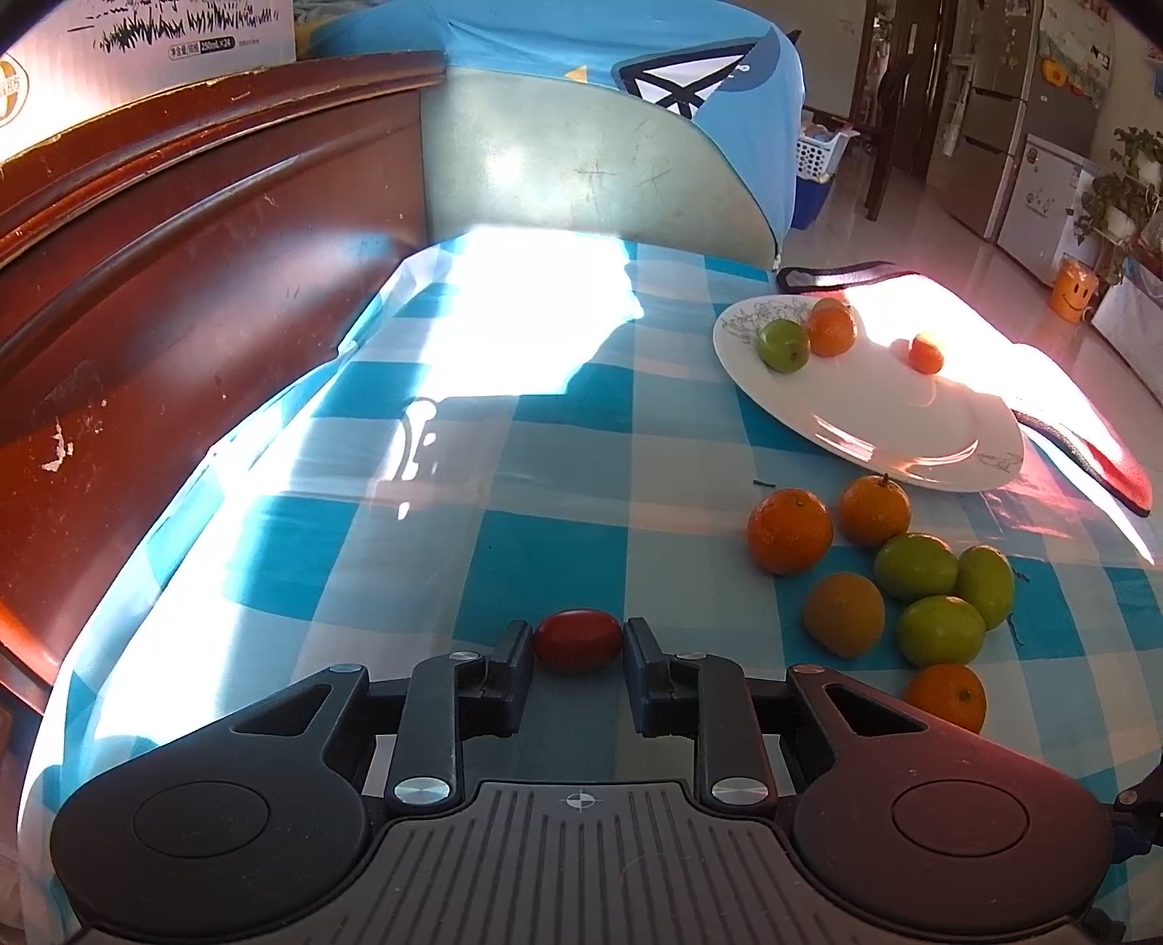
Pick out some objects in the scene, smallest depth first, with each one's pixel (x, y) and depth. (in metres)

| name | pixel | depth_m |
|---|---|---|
| green fruit | [938, 630] | 0.153 |
| green fruit | [986, 580] | 0.167 |
| green fruit | [909, 567] | 0.174 |
| white oval plate | [864, 405] | 0.270 |
| green fruit | [783, 344] | 0.272 |
| white plastic basket | [818, 161] | 1.343 |

